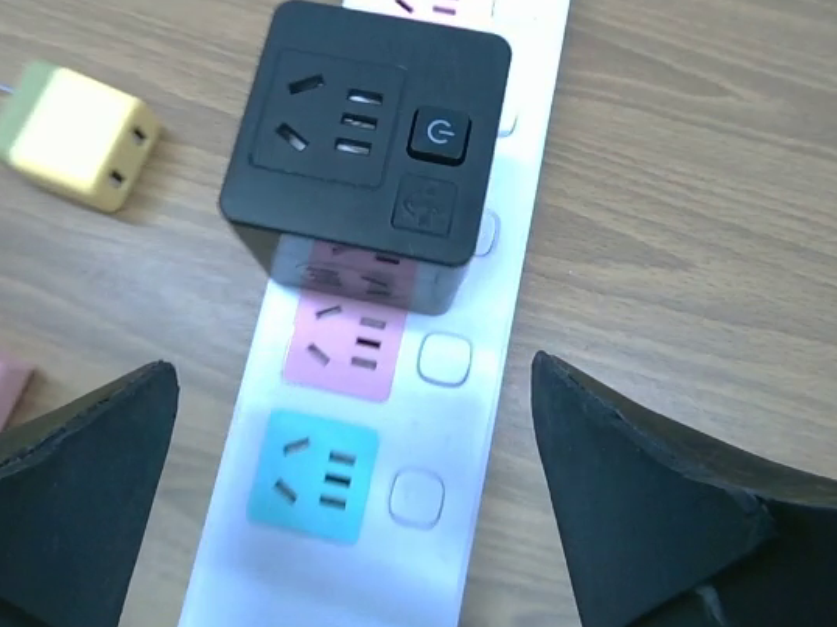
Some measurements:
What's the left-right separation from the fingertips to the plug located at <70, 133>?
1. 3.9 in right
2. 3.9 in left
2. 3.9 in left
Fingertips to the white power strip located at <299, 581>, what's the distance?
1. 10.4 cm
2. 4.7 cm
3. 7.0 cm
3. 7.0 cm
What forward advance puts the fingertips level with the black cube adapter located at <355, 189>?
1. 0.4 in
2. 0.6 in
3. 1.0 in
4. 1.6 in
3. 1.0 in
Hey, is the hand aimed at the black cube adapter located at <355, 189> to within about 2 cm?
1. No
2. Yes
1. No
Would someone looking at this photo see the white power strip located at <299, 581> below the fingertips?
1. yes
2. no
1. yes
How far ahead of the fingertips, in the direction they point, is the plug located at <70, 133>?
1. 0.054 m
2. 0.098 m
2. 0.098 m
